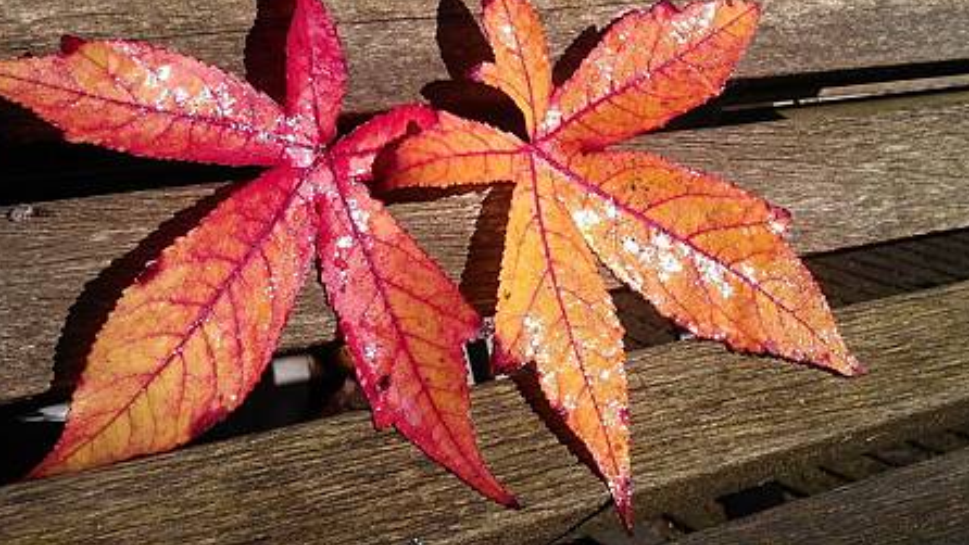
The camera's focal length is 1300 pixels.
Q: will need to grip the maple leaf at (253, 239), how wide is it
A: 13.5 cm
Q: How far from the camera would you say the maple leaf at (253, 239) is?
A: 29.3 cm
